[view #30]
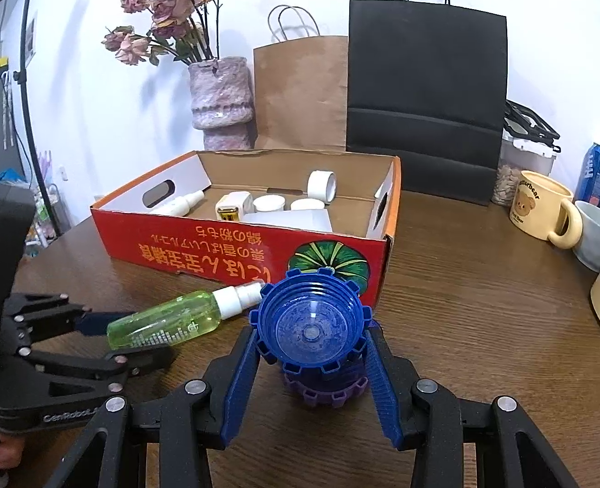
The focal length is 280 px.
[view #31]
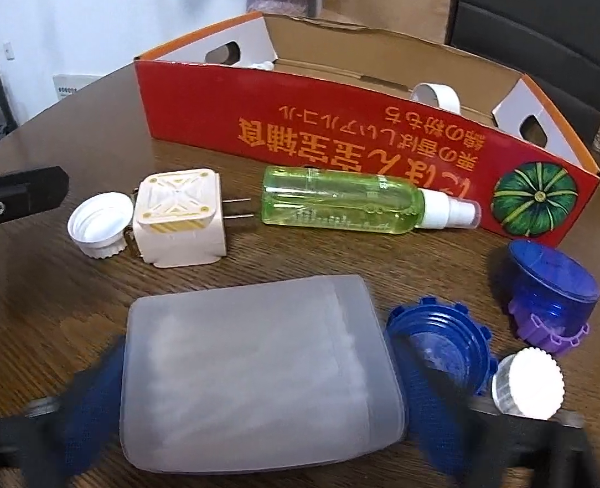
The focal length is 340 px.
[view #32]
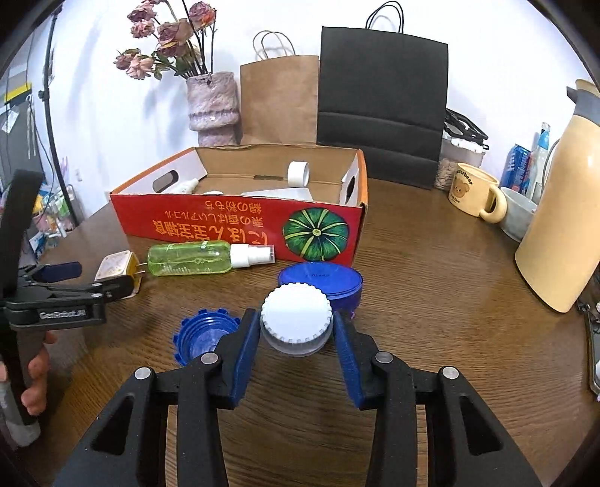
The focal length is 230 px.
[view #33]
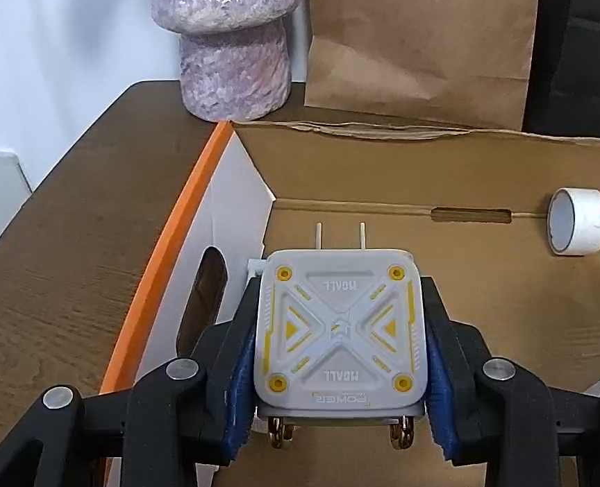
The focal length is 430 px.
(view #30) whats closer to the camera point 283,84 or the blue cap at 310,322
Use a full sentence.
Measured from the camera, the closer of point 283,84 and the blue cap at 310,322 is the blue cap at 310,322.

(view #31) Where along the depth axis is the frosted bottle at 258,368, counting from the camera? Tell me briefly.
The depth of the frosted bottle at 258,368 is 93 millimetres.

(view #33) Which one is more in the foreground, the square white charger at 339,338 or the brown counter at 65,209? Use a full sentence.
Checking the square white charger at 339,338 against the brown counter at 65,209, the one with less depth is the square white charger.

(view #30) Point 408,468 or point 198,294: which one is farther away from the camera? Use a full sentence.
Comparing how far point 408,468 and point 198,294 are from the camera, the farther is point 198,294.

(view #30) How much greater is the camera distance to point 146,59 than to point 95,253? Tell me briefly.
Depth-wise, point 146,59 exceeds point 95,253 by 118 millimetres.

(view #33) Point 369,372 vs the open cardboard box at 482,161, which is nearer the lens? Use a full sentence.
Of point 369,372 and the open cardboard box at 482,161, the shallower in depth is point 369,372.

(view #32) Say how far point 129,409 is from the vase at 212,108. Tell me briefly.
Point 129,409 and the vase at 212,108 are 566 millimetres apart.

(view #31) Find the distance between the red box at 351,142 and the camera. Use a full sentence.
The picture puts the red box at 351,142 at a depth of 196 millimetres.

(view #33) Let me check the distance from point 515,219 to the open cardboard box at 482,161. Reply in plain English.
Straight-line distance, point 515,219 to the open cardboard box at 482,161: 58 millimetres.

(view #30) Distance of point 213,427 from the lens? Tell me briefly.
Point 213,427 appears at a camera distance of 59 millimetres.

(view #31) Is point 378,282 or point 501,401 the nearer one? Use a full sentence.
Between point 378,282 and point 501,401, the one that comes first in depth is point 501,401.

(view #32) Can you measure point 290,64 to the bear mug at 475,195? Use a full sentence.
distance from point 290,64 to the bear mug at 475,195 is roughly 460 millimetres

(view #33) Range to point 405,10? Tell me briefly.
Point 405,10 lies at roughly 305 millimetres from the camera.

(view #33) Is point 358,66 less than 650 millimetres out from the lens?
Yes

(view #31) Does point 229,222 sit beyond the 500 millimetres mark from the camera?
No

